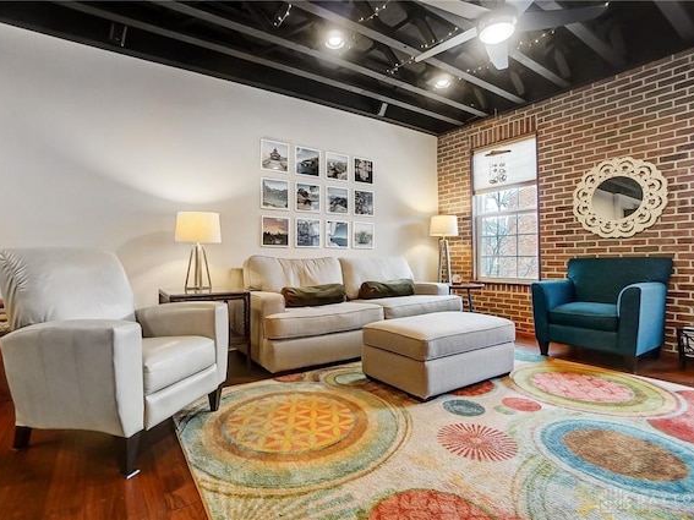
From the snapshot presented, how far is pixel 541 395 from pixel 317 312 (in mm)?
1615

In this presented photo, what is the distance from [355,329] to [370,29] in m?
2.32

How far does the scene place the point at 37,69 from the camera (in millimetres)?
2594

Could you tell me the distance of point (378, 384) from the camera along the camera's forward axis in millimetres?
2476

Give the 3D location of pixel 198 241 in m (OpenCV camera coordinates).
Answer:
(-1.16, -0.14, 2.83)

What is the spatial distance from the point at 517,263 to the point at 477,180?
45.9 inches

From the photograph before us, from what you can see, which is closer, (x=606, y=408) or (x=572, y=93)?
(x=606, y=408)

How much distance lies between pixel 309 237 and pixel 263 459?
2.63m

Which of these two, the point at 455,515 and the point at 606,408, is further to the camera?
the point at 606,408

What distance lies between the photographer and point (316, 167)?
13.0 feet

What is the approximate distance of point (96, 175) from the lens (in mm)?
2808

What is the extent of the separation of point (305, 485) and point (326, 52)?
10.1 feet

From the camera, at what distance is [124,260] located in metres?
2.94

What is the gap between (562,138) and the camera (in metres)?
3.80

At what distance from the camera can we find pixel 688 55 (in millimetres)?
3007

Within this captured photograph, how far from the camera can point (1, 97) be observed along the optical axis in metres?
2.48

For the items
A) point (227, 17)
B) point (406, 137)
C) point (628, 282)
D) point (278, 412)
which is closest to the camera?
point (278, 412)

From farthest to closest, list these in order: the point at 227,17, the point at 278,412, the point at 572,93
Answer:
the point at 572,93, the point at 227,17, the point at 278,412

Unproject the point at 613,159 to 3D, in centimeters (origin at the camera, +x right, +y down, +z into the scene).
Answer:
(247, -93, 342)

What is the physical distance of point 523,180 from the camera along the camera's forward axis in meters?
4.20

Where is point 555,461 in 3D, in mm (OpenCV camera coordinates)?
(876, 852, 1551)

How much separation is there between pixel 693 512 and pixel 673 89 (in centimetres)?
330

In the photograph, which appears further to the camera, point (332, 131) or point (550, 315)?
point (332, 131)
